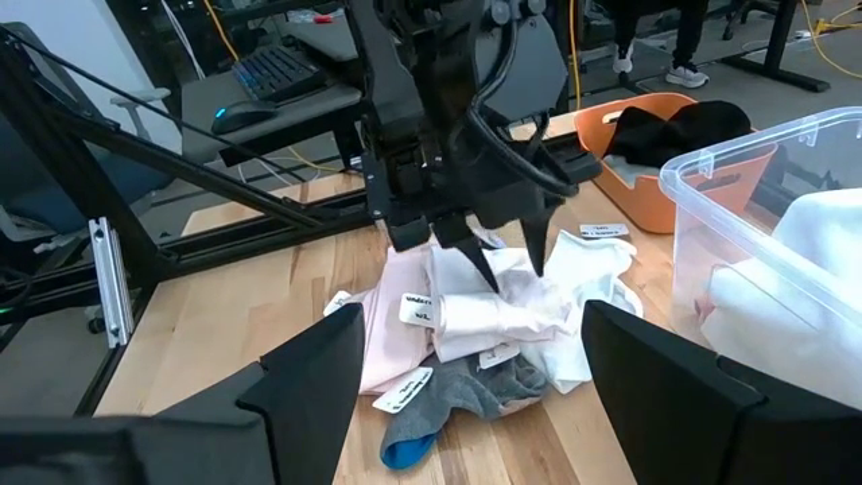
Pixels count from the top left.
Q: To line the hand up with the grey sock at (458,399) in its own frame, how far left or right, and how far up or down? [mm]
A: 3 mm right and 173 mm down.
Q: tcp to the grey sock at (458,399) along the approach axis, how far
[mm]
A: Around 173 mm.
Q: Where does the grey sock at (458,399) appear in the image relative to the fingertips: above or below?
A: Below.
